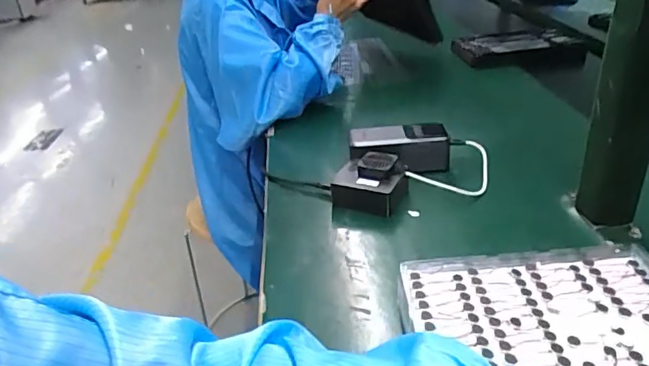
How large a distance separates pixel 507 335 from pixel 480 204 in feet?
0.84

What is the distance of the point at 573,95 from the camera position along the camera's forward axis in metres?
1.14

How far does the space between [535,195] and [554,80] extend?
1.982 feet

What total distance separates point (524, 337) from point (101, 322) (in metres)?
0.30

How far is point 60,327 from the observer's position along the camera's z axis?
0.924ft

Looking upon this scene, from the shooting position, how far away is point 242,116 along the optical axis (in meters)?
0.89

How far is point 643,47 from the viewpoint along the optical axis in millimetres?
463

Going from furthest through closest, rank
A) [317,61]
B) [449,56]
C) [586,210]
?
1. [449,56]
2. [317,61]
3. [586,210]

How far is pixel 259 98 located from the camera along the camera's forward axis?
2.822 feet

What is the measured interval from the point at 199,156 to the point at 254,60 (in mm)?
392

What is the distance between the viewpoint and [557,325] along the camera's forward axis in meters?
0.39

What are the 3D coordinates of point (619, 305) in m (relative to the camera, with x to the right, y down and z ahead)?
(0.233, 0.097, 0.407)

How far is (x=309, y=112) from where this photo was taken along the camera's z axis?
36.06 inches

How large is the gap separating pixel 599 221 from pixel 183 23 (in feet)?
2.63

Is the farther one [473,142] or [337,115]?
[337,115]

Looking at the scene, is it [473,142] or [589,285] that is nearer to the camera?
[589,285]

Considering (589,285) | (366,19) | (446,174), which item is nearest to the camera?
(589,285)

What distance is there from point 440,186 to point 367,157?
0.10 meters

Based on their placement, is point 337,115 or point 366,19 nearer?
point 337,115

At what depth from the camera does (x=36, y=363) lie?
10.28 inches

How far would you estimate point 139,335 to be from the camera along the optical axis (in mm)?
310

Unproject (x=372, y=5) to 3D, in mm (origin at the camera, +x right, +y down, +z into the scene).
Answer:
(114, -422, 1227)

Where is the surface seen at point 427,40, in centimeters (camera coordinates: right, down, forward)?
(23.3, -32.2, 117.0)
